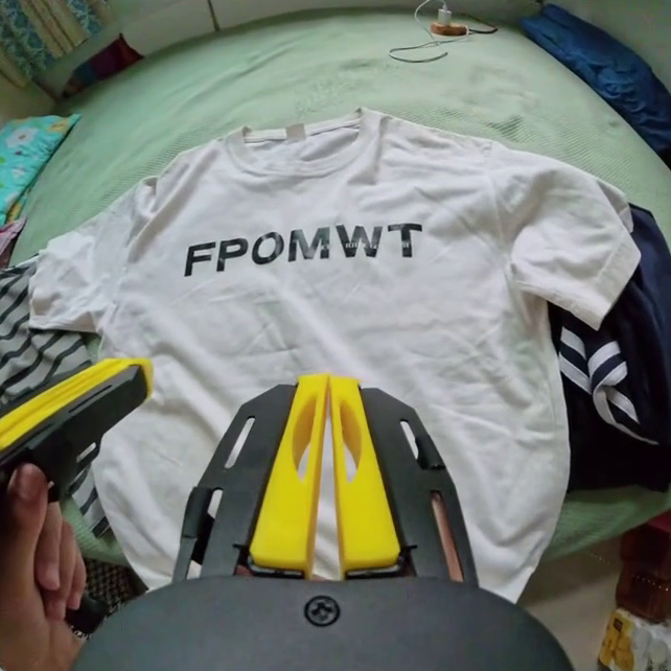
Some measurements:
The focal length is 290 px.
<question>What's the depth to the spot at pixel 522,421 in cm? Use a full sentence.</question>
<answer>The camera is separated from the spot at pixel 522,421 by 27.6 cm.</answer>
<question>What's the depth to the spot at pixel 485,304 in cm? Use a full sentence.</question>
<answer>The camera is separated from the spot at pixel 485,304 by 32.5 cm.</answer>
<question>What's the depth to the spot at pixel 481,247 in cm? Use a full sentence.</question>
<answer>The camera is separated from the spot at pixel 481,247 by 34.4 cm.</answer>
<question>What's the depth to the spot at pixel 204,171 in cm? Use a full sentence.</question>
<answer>The camera is separated from the spot at pixel 204,171 by 45.0 cm.</answer>
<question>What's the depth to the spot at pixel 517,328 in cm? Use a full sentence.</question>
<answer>The camera is separated from the spot at pixel 517,328 by 30.9 cm.</answer>
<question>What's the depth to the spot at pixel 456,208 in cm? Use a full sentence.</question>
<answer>The camera is separated from the spot at pixel 456,208 by 35.8 cm.</answer>
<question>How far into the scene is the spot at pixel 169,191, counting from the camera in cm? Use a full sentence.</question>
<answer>The spot at pixel 169,191 has a depth from the camera of 43.1 cm.</answer>
